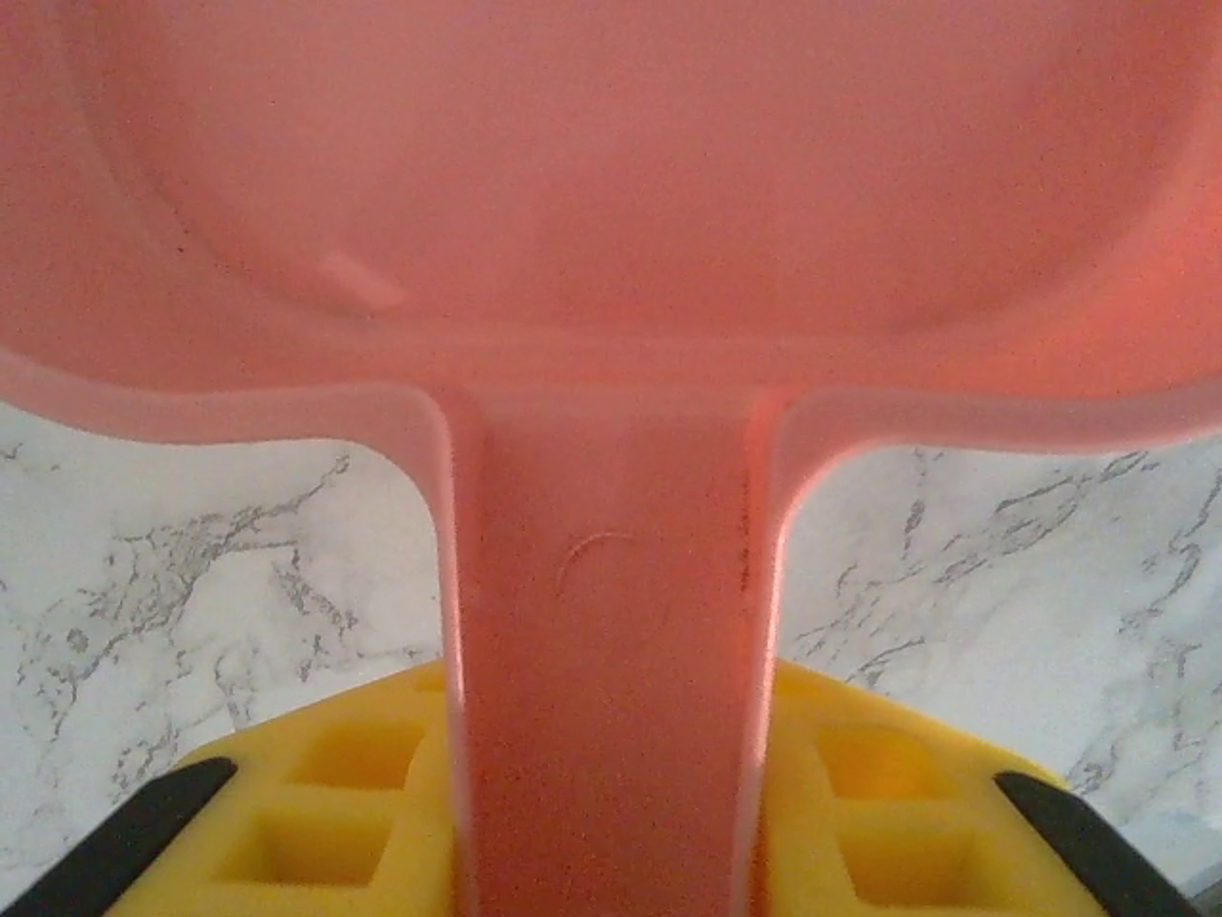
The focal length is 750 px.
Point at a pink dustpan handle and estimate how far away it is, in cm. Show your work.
Pixel: (613, 564)
Endpoints: (449, 654), (770, 654)
Size in the image = 770 - 449 = 321 px
Real size ~ 2.5 cm
Distance from the camera = focal length * real size / size in the image = 750 * 2.5 / 321 = 5.8 cm
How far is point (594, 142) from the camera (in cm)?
8.7
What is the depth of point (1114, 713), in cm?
14.8
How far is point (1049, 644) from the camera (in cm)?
14.0
